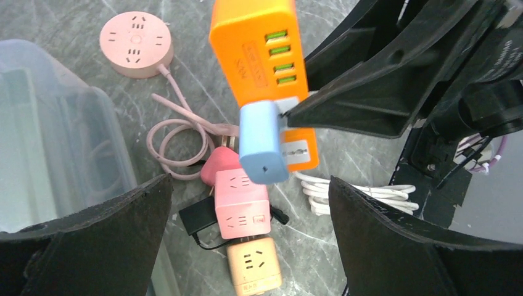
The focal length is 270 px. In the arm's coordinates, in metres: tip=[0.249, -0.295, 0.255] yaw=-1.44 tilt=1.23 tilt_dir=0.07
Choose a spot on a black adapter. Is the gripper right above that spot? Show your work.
Black adapter: at (200, 219)
Where the gripper would land: (233, 210)
Gap right in the picture ≈ -0.038 m
Gap up in the picture ≈ -0.005 m
Picture right, in the arm's axes = (cos(yaw), sin(yaw)) = (cos(-1.44), sin(-1.44)) = (0.130, -0.991)
Picture up, in the arm's axes = (-sin(yaw), cos(yaw)) = (0.991, 0.130)
Move = gap right · picture right + gap up · picture up = -0.038 · (0.130, -0.991) + (-0.005) · (0.991, 0.130) = (-0.010, 0.037) m
New position = tip + move = (0.249, -0.295) + (-0.010, 0.037) = (0.239, -0.258) m
Length of the move = √((-0.010)² + 0.037²) = 0.038 m
Lined up (within 0.02 m)? 0.038 ≥ 0.02, so no
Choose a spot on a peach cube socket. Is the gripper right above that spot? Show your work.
Peach cube socket: at (253, 266)
Where the gripper would land: (233, 210)
Gap right in the picture ≈ 0.028 m
Gap up in the picture ≈ -0.059 m
Picture right, in the arm's axes = (cos(yaw), sin(yaw)) = (cos(-1.44), sin(-1.44)) = (0.130, -0.991)
Picture up, in the arm's axes = (-sin(yaw), cos(yaw)) = (0.991, 0.130)
Move = gap right · picture right + gap up · picture up = 0.028 · (0.130, -0.991) + (-0.059) · (0.991, 0.130) = (-0.055, -0.035) m
New position = tip + move = (0.249, -0.295) + (-0.055, -0.035) = (0.194, -0.330) m
Length of the move = √((-0.055)² + (-0.035)²) = 0.065 m
Lined up (within 0.02 m)? 0.065 ≥ 0.02, so no
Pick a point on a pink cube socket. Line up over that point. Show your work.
Pink cube socket: at (242, 203)
Where the gripper would land: (233, 210)
Gap right in the picture ≈ 0.009 m
Gap up in the picture ≈ 0.007 m
Picture right, in the arm's axes = (cos(yaw), sin(yaw)) = (cos(-1.44), sin(-1.44)) = (0.130, -0.991)
Picture up, in the arm's axes = (-sin(yaw), cos(yaw)) = (0.991, 0.130)
Move = gap right · picture right + gap up · picture up = 0.009 · (0.130, -0.991) + 0.007 · (0.991, 0.130) = (0.008, -0.008) m
New position = tip + move = (0.249, -0.295) + (0.008, -0.008) = (0.257, -0.303) m
Length of the move = √(0.008² + (-0.008)²) = 0.011 m
Lined up already (within 0.02 m)? 0.011 < 0.02, so yes
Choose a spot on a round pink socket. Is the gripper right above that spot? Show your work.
Round pink socket: at (136, 44)
Where the gripper would land: (233, 210)
Gap right in the picture ≈ -0.151 m
Gap up in the picture ≈ 0.243 m
Picture right, in the arm's axes = (cos(yaw), sin(yaw)) = (cos(-1.44), sin(-1.44)) = (0.130, -0.991)
Picture up, in the arm's axes = (-sin(yaw), cos(yaw)) = (0.991, 0.130)
Move = gap right · picture right + gap up · picture up = -0.151 · (0.130, -0.991) + 0.243 · (0.991, 0.130) = (0.221, 0.181) m
New position = tip + move = (0.249, -0.295) + (0.221, 0.181) = (0.470, -0.114) m
Length of the move = √(0.221² + 0.181²) = 0.286 m
Lined up (within 0.02 m)? 0.286 ≥ 0.02, so no
